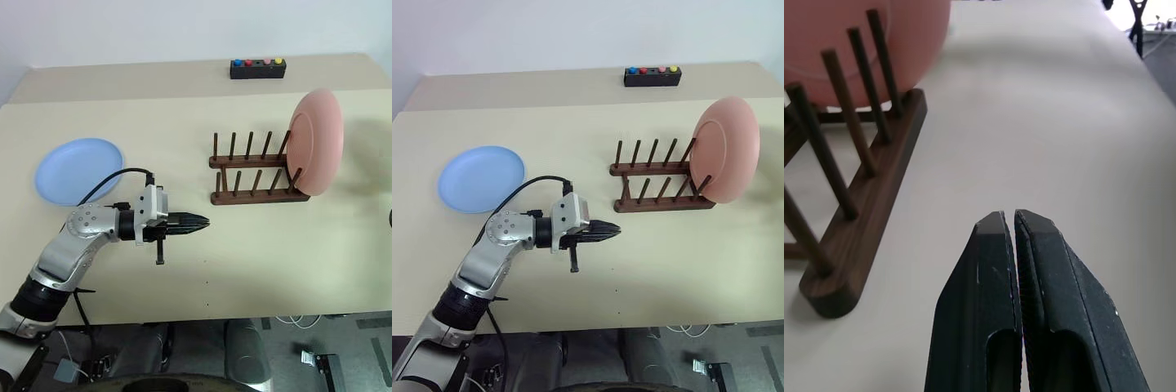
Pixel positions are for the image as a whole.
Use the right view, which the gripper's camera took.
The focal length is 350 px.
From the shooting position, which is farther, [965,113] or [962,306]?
[965,113]

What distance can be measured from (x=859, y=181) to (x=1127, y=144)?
0.193 m

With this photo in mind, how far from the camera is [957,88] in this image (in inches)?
13.79

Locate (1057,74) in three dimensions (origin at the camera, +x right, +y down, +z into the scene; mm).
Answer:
(80, -125, 357)

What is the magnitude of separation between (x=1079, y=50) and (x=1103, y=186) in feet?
0.781

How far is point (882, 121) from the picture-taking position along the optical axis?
24.7 centimetres

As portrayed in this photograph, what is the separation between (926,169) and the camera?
0.843 ft

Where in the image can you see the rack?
(835, 209)

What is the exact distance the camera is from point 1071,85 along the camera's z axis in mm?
338

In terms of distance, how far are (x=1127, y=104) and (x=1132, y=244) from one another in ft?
0.528

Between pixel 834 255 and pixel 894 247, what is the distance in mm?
35

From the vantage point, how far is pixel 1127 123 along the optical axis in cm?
28.2

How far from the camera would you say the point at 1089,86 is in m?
0.332

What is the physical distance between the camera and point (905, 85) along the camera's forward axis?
293 mm

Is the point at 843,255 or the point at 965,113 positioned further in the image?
the point at 965,113

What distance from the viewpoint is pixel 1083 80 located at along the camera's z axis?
1.128 ft

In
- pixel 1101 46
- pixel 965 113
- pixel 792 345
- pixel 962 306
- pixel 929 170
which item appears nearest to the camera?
pixel 962 306

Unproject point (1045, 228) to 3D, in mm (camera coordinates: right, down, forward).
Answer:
(15, 8, 82)
